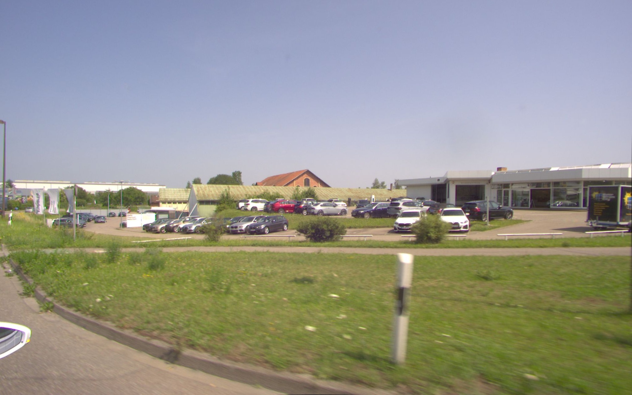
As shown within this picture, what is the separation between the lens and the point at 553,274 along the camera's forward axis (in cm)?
812

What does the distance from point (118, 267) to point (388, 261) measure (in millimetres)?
7318

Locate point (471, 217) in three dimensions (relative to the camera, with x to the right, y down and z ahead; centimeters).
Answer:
(1224, 104, 2551)

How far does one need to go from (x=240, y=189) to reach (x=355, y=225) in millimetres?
44328

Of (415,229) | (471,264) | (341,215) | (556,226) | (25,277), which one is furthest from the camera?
(341,215)

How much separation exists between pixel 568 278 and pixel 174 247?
13057mm

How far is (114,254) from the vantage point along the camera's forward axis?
846cm

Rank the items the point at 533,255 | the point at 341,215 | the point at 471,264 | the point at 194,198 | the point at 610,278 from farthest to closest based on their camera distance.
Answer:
the point at 194,198
the point at 341,215
the point at 533,255
the point at 471,264
the point at 610,278

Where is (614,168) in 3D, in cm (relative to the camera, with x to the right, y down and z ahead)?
(3787, -433, 4109)

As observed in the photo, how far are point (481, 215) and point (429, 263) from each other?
1791 centimetres

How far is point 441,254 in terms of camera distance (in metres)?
11.4

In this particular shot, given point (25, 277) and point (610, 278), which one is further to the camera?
point (610, 278)

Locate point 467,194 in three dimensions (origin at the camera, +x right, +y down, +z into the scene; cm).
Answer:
(3225, -193, 6891)

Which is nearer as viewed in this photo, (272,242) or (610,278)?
(610,278)

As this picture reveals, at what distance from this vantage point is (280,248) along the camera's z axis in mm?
14037

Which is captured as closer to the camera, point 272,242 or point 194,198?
point 272,242

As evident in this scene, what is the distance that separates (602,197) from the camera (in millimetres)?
19042

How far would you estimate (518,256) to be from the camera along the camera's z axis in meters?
10.7

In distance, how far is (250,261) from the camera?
1018 centimetres

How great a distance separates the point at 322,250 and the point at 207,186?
57917 millimetres

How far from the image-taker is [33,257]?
734 cm

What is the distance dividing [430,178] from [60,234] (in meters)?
59.2

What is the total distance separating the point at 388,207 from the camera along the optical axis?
29404 millimetres
